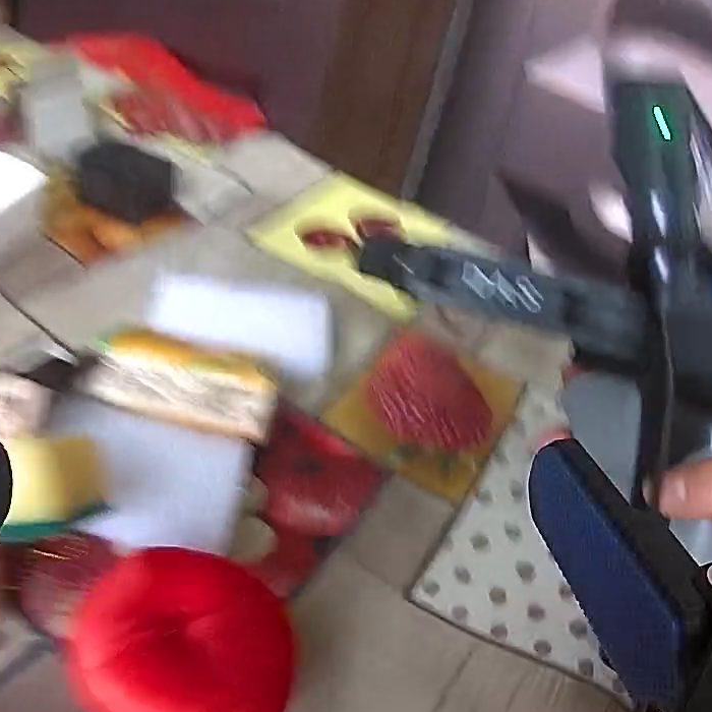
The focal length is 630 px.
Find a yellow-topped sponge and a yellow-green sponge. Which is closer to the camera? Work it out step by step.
Yellow-topped sponge: at (182, 382), depth ~ 25.2 cm
Yellow-green sponge: at (60, 484), depth ~ 18.4 cm
Comparison: 18.4 < 25.2
Answer: yellow-green sponge
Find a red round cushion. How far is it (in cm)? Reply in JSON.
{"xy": [182, 652], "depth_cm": 15.7}
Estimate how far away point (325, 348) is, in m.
0.322
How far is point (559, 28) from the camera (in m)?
0.594
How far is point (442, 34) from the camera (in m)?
0.539
